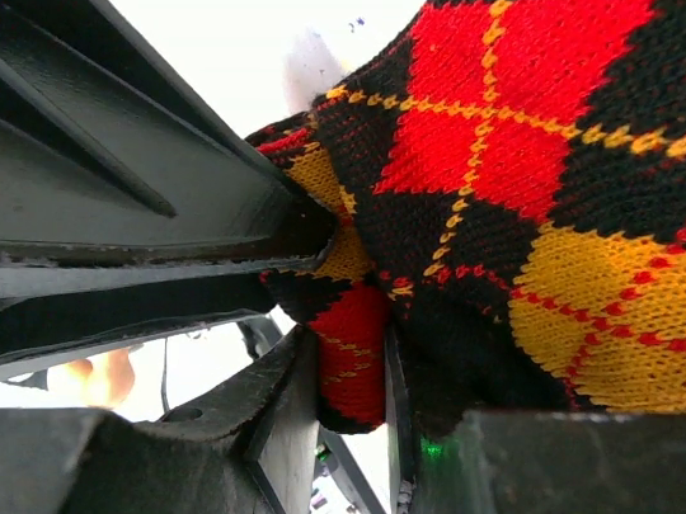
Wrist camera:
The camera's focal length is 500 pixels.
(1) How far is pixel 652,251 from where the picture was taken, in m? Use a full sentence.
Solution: Pixel 652,251 has a depth from the camera of 0.062 m.
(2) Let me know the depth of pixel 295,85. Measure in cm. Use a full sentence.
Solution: From the viewpoint of this photo, pixel 295,85 is 13.8 cm away.
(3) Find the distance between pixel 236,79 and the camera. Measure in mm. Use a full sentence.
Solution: The distance between the lens and pixel 236,79 is 169 mm.
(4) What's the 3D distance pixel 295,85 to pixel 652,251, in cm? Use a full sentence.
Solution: The distance separating pixel 295,85 and pixel 652,251 is roughly 10.4 cm.
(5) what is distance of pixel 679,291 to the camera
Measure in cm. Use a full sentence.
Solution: From where the picture was taken, pixel 679,291 is about 6.2 cm away.
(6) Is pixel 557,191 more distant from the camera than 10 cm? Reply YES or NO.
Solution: NO
